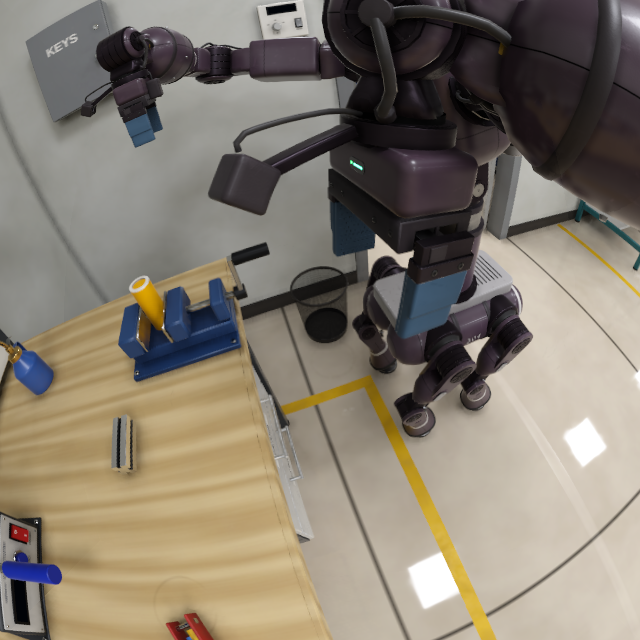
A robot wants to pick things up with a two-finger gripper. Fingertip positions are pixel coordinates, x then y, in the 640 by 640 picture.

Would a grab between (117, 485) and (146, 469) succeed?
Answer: No

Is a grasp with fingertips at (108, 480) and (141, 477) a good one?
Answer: No

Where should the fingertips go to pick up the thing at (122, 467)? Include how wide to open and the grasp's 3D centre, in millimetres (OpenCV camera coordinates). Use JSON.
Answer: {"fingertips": [[110, 448], [146, 445]], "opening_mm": 76, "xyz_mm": [-307, 202, 430]}

